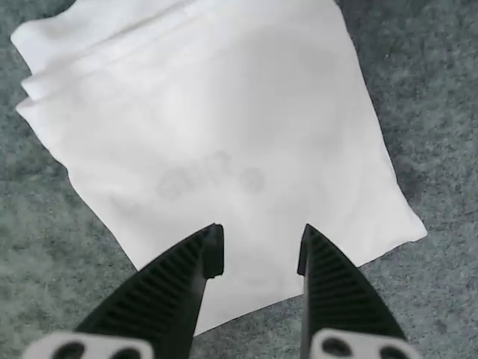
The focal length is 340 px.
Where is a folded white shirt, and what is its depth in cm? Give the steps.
Location: (217, 127)
Endpoints: (76, 191), (363, 78)
Apparent size = √((363 − 76)² + (191 − 78)²) = 308 px
Physical size ≈ 15.6 cm
Depth = focal length × physical size / apparent size = 340 × 15.6 / 308 = 17.2 cm
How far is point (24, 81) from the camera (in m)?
0.163
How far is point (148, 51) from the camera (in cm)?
16.0
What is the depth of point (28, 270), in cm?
19.7
